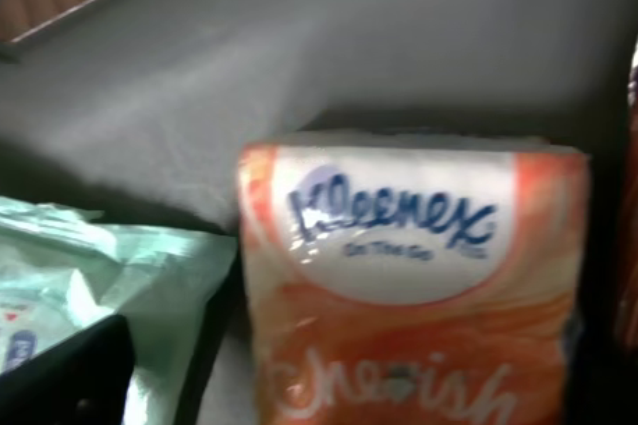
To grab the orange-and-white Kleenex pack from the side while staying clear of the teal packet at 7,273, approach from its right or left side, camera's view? right
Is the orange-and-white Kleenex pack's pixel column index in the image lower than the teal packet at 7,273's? no
